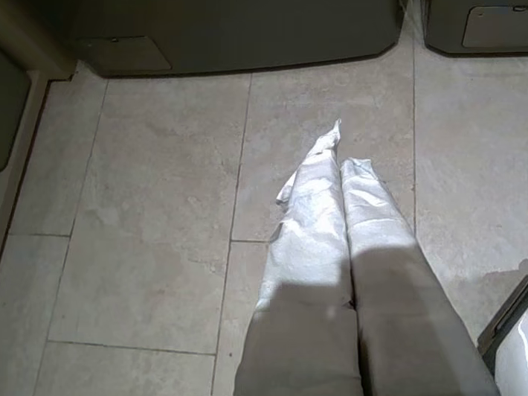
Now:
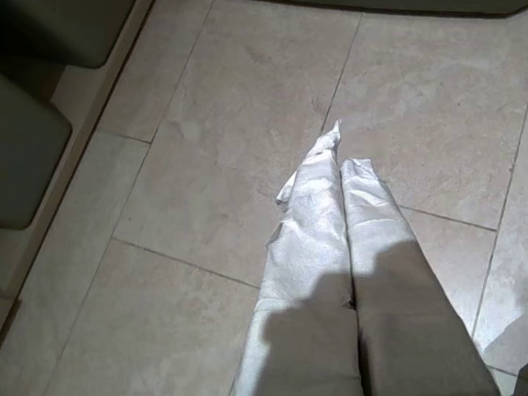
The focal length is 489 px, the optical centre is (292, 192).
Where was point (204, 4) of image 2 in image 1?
[97, 90]
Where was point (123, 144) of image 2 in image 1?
[41, 243]
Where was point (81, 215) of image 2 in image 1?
[9, 325]
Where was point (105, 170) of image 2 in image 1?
[27, 273]
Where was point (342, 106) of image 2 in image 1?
[251, 163]
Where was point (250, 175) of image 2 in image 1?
[177, 246]
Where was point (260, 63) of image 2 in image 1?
[165, 137]
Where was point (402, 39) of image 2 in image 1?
[292, 91]
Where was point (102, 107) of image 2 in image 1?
[11, 210]
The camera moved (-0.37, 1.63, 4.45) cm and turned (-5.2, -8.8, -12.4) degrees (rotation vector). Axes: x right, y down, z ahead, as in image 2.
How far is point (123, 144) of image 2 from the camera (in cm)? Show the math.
In image 1: (41, 243)
Lens distortion: small
With the camera's turn undone = (41, 243) rotated by (5.2, 8.8, 12.4) degrees = (129, 153)
Shift in y = 153 - 144 = 9 px, too small to triangulate
Estimated depth ~ 105.0 cm
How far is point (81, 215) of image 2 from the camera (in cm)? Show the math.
In image 1: (9, 325)
Lens distortion: small
With the camera's turn undone = (9, 325) rotated by (5.2, 8.8, 12.4) degrees = (90, 221)
Shift in x = 90 - 81 = 9 px, too small to triangulate
Estimated depth ~ 102.9 cm
